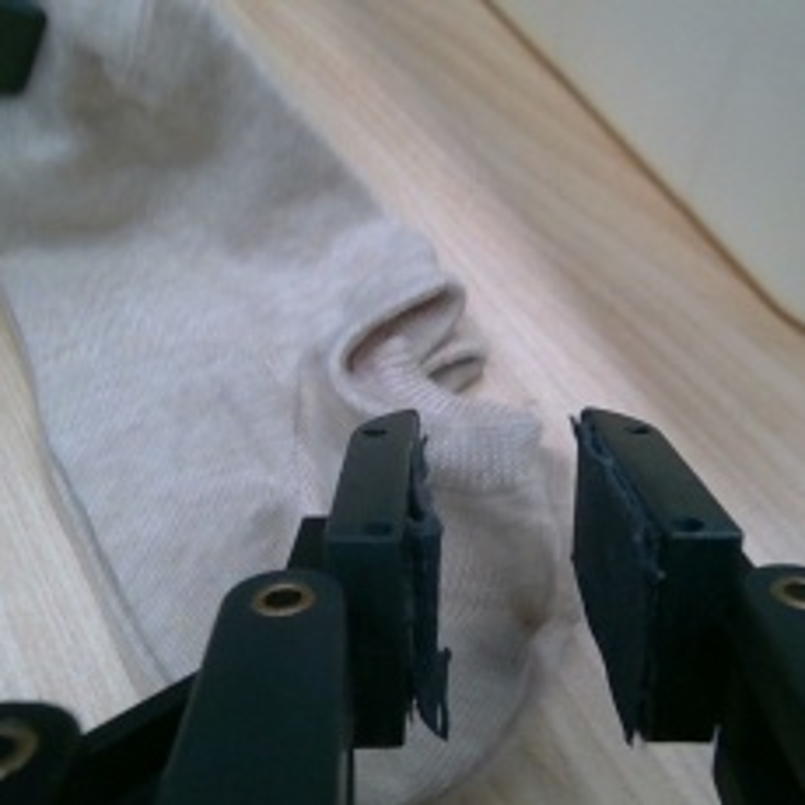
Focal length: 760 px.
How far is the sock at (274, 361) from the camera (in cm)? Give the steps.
Actual span ≈ 8.4 cm
Endpoints: (56, 463), (453, 279)
Span in pixels = √((453 − 56)² + (463 − 279)²) = 438 px
Distance from the camera = focal length × actual span ÷ span in pixels = 760 × 8.4 ÷ 438 = 14.6 cm
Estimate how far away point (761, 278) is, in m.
0.168
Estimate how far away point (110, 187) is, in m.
0.155
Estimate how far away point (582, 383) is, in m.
0.160
